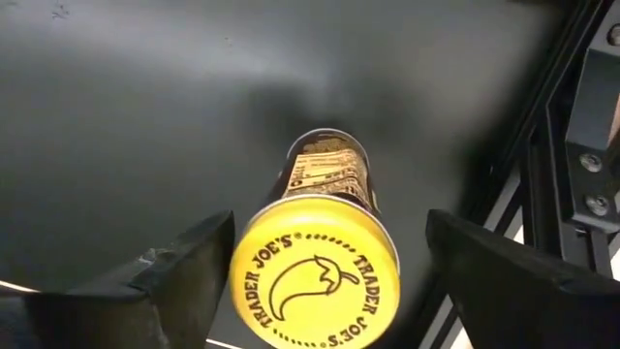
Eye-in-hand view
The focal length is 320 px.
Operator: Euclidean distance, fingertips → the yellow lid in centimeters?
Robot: 2.7 cm
